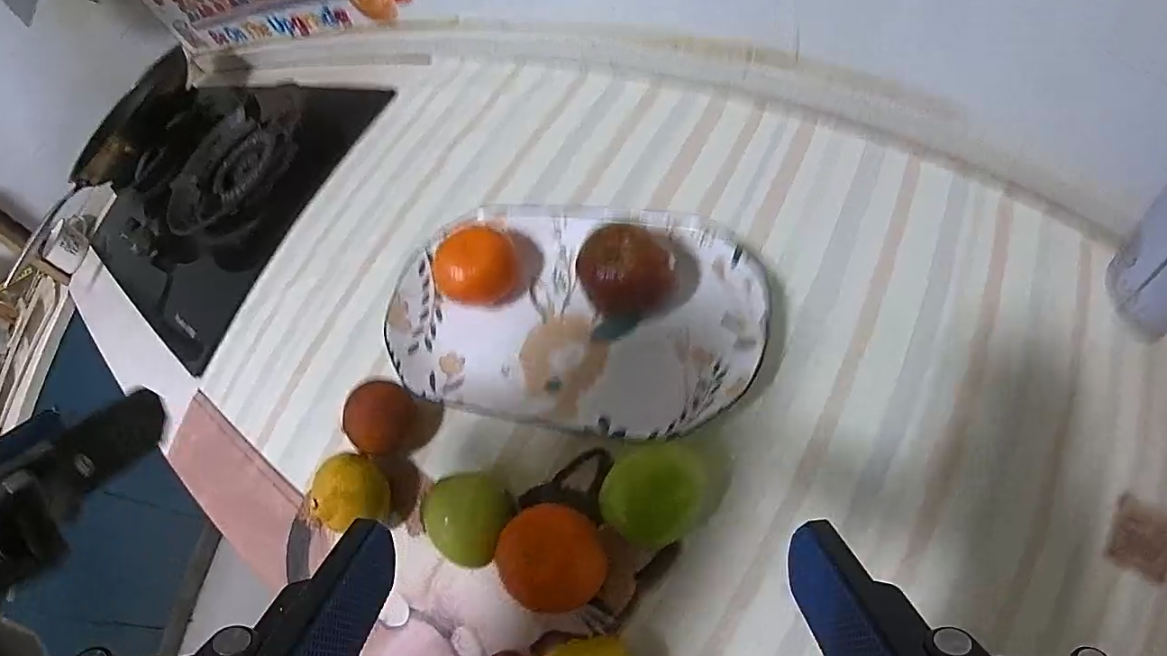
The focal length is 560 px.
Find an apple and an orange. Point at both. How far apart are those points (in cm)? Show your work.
Apple: pixel (465, 508), depth ≈ 31.2 cm
Orange: pixel (550, 557), depth ≈ 28.8 cm
Difference across the image ≈ 5.5 cm
Depth difference = 31.2 − 28.8 = 2.4 cm
Distance = √(difference across the image² + depth difference²) = √(5.5² + 2.4²) = 6.0 cm
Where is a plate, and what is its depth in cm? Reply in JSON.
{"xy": [540, 358], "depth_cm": 38.1}
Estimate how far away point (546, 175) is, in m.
0.45
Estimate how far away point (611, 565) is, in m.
0.33
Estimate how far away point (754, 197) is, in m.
0.39
